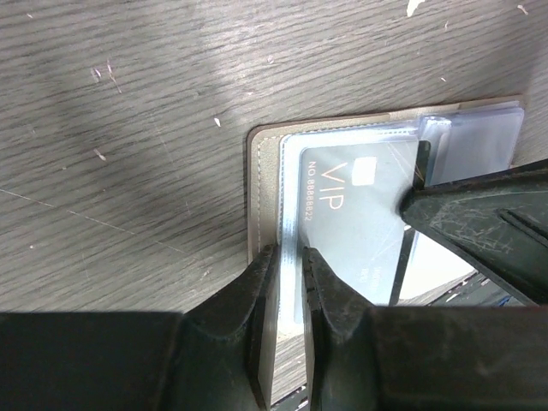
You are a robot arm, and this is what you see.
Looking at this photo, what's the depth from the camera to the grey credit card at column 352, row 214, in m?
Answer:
0.157 metres
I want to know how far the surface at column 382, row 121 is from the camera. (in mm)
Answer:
145 millimetres
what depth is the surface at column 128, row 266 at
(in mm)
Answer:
125 millimetres
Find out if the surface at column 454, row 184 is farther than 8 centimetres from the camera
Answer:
yes
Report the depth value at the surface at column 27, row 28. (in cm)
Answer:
8.5 centimetres
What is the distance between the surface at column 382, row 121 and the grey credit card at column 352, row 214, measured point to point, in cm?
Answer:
4.1 centimetres
